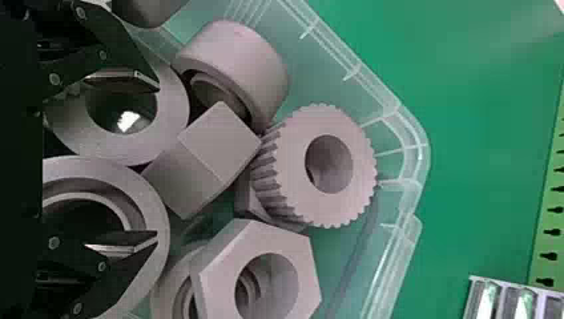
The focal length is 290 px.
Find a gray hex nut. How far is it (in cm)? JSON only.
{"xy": [194, 169], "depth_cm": 20.4}
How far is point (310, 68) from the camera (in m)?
0.242
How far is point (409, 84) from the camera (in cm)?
47.5
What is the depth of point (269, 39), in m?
0.238
